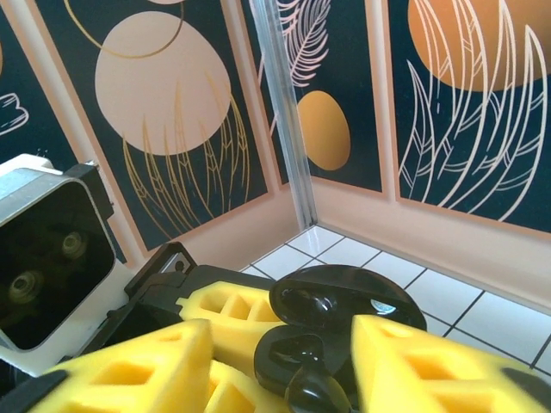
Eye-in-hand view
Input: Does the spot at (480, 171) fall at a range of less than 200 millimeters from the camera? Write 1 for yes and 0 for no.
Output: 0
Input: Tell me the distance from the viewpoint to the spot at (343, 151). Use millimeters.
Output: Roughly 723 millimeters.
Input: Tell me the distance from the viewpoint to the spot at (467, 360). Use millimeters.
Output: It's 67 millimeters away.
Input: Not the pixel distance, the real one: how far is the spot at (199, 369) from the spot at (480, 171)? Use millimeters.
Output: Around 544 millimeters.
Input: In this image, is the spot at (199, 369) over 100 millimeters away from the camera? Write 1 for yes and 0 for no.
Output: 0
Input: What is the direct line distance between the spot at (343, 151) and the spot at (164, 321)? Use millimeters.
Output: About 643 millimeters.
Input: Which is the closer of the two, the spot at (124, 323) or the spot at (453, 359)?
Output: The spot at (453, 359) is closest.
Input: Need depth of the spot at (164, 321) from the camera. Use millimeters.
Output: That's 132 millimeters.
